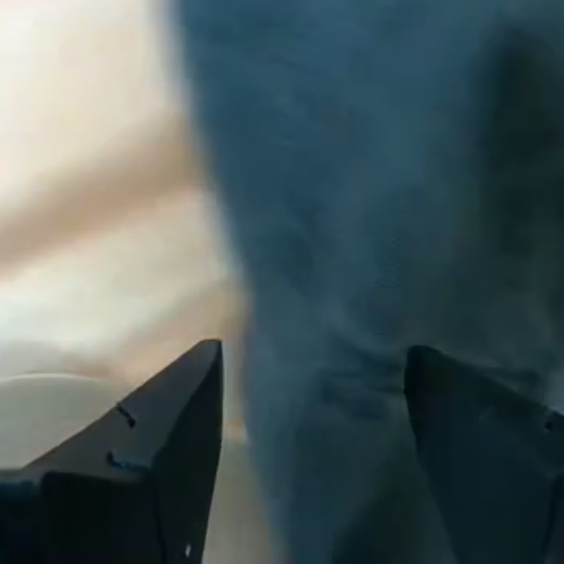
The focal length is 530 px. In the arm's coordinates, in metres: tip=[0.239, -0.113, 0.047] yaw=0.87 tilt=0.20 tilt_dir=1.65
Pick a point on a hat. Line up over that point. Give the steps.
Hat: pixel (484, 169)
Spot straight below the gripper: (279, 293)
Offset right in the image ≈ 0.061 m
Offset up in the image ≈ 0.039 m
Image right, in the arm's axes = (cos(yaw), sin(yaw)) = (cos(0.87), sin(0.87)) = (0.645, 0.764)
Image up, in the arm's axes = (-sin(yaw), cos(yaw)) = (-0.764, 0.645)
Move = offset right × image right + offset up × image up = 0.061 × (0.645, 0.764) + 0.039 × (-0.764, 0.645) = (0.010, 0.072) m
Target = tip + move = (0.239, -0.113) + (0.010, 0.072) = (0.249, -0.041) m
Length of the move = √(0.010² + 0.072²) = 0.073 m
Lined up to begin with (within 0.02 m)? 0.073 ≥ 0.02, so no
